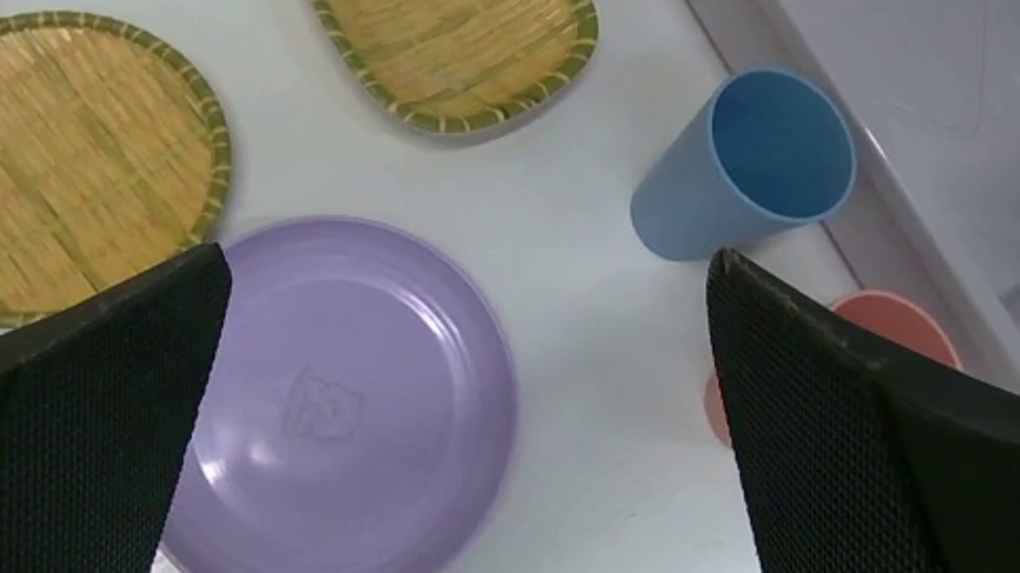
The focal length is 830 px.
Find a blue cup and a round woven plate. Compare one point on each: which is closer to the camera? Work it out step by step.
Blue cup: at (759, 165), depth ≈ 49.7 cm
Round woven plate: at (43, 159), depth ≈ 44.2 cm
Comparison: 44.2 < 49.7
Closer: round woven plate
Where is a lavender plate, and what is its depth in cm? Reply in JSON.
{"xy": [352, 443], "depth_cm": 43.5}
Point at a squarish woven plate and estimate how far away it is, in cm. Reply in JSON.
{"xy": [449, 7], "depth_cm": 54.4}
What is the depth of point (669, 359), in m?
0.502
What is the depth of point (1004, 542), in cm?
6.1
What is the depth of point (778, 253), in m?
0.548
